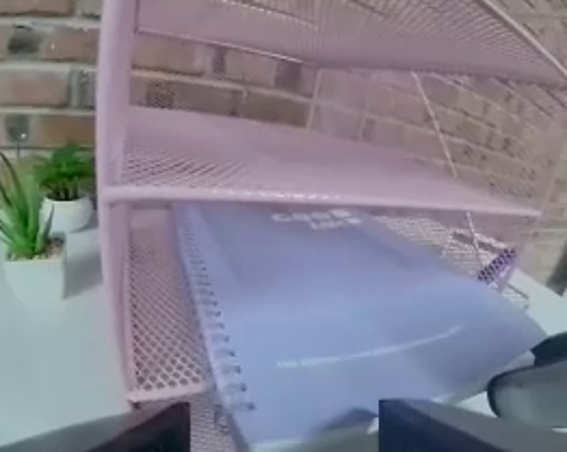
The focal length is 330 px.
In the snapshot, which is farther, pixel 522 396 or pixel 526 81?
pixel 526 81

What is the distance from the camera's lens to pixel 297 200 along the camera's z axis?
0.324 ft

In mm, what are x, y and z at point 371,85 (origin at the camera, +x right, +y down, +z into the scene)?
(159, -258, 564)

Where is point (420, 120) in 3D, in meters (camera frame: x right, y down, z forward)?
(0.290, -0.227, 0.651)

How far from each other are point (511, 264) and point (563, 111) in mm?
1117

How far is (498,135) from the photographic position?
0.798 metres

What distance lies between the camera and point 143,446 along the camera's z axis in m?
0.060

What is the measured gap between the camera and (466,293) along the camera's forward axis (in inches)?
7.59

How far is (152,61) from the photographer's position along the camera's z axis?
0.403 m

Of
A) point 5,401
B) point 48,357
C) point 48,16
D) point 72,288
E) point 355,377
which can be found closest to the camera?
point 355,377

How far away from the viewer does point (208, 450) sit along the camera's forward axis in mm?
164

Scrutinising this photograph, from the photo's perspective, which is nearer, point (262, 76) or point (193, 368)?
point (193, 368)

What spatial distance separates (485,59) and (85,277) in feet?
1.180

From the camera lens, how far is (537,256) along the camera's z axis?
1289 mm

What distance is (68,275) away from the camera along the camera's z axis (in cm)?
27.9

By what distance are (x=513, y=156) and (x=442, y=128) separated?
39.2 cm

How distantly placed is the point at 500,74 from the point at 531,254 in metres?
1.451
